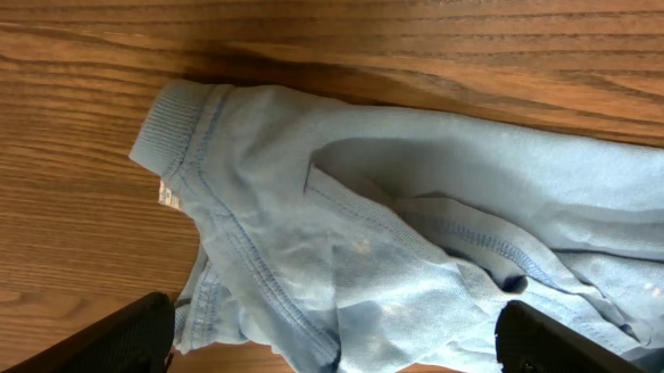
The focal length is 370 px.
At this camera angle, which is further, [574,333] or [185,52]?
[185,52]

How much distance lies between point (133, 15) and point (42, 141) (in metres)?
0.084

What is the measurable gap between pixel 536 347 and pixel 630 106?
13.2 cm

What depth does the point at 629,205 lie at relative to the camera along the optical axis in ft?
0.557

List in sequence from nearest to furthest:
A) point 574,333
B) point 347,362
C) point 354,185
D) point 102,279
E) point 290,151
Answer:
point 574,333 < point 290,151 < point 354,185 < point 347,362 < point 102,279

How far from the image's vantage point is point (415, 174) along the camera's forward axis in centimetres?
16.9

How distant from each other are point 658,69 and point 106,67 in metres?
0.231

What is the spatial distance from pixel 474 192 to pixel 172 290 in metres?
0.185

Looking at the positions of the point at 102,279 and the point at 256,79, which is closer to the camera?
the point at 256,79

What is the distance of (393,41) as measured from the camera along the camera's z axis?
14.7 cm

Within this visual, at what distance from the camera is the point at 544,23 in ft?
0.457

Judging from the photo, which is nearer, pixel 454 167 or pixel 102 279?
pixel 454 167

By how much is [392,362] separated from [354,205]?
0.092 metres

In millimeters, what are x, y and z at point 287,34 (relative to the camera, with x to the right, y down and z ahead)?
(-18, -61, 149)

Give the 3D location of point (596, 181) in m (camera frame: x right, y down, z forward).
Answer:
(0.122, -0.002, 0.167)

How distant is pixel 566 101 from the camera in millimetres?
154

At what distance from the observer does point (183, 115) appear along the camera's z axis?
0.144 m

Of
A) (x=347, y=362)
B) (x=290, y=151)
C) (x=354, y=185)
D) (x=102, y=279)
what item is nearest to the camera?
(x=290, y=151)

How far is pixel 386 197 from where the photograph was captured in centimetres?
17.2

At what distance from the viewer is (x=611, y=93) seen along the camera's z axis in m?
0.151

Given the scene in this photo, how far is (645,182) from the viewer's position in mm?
165

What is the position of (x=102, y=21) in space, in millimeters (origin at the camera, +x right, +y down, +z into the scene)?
(-94, -68, 151)

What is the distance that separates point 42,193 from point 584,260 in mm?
280
